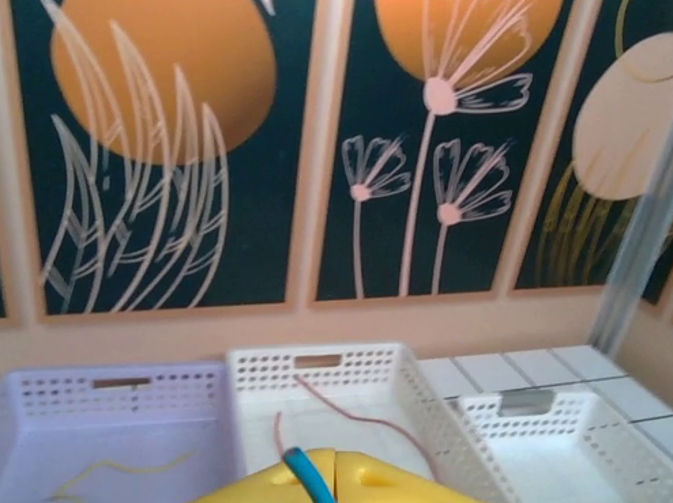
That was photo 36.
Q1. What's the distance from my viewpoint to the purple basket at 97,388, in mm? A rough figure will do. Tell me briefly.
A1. Roughly 623 millimeters from the viewpoint.

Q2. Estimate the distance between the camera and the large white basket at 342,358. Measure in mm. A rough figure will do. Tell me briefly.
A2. Close to 739 millimeters.

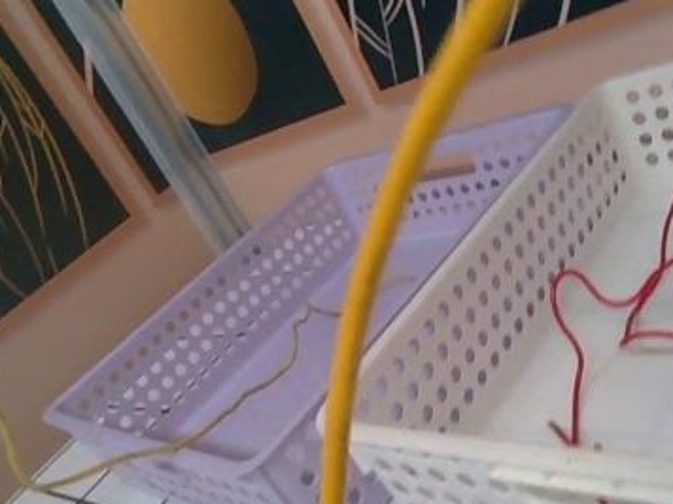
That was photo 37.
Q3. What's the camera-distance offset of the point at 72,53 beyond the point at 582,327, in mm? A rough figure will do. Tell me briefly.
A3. About 380 millimeters further away.

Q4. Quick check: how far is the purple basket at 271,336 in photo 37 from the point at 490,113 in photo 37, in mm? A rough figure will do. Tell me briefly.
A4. Close to 261 millimeters.

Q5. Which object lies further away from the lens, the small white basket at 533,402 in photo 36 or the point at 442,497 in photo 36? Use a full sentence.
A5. My answer is the small white basket at 533,402 in photo 36.

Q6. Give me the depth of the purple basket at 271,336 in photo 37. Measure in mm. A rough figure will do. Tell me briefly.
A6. It's 619 millimeters away.

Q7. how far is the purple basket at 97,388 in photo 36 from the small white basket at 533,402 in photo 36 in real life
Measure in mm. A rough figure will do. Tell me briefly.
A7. 540 millimeters

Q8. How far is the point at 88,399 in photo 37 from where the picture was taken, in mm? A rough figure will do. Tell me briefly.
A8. 514 millimeters from the camera.

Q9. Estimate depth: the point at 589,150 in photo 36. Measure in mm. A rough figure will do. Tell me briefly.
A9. Roughly 836 millimeters from the viewpoint.

